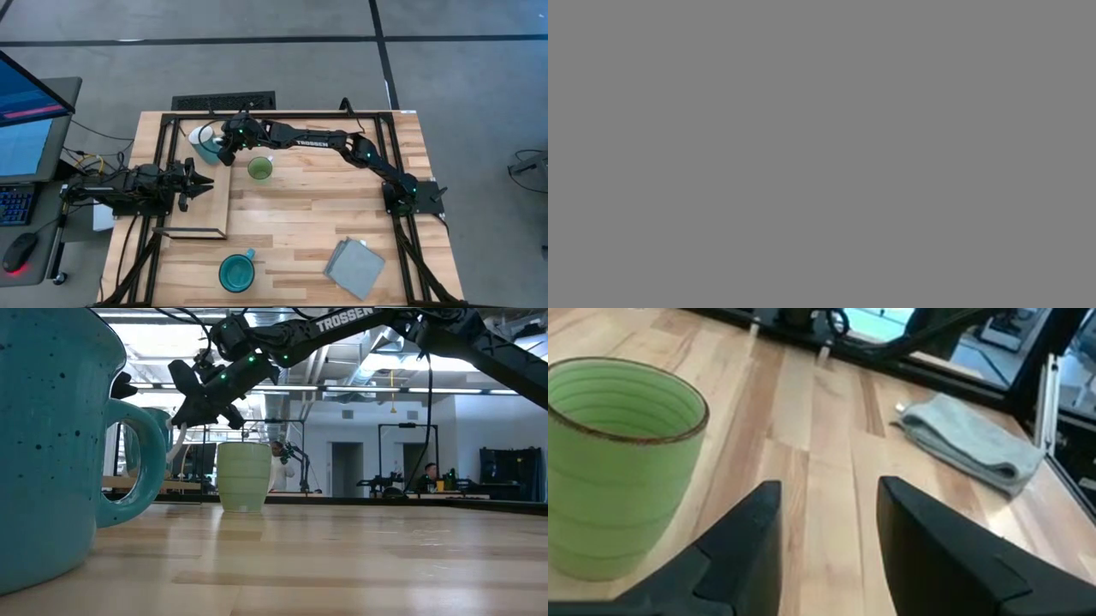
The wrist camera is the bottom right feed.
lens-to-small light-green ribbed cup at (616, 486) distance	239 millimeters
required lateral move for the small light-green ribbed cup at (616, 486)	Left
